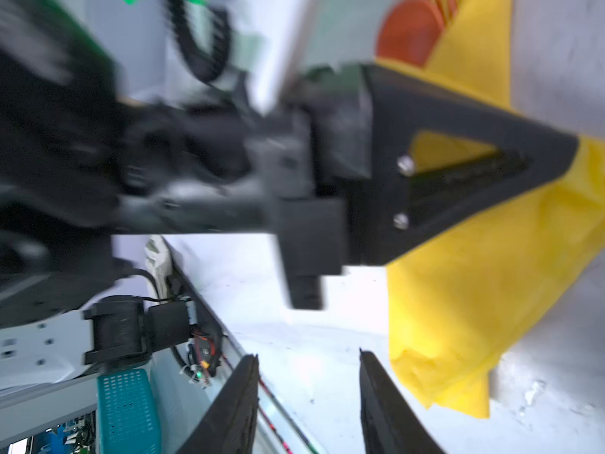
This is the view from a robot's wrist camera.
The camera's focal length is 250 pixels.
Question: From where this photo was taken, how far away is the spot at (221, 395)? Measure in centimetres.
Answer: It's about 7.3 cm away.

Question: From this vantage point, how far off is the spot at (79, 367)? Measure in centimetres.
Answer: Roughly 28.3 cm from the viewpoint.

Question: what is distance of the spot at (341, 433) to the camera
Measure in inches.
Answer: Roughly 7.7 in.

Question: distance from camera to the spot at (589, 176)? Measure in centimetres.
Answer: Roughly 9.2 cm from the viewpoint.

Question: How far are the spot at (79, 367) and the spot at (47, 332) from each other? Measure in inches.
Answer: 1.9 in

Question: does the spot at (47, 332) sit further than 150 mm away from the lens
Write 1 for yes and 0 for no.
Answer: 1

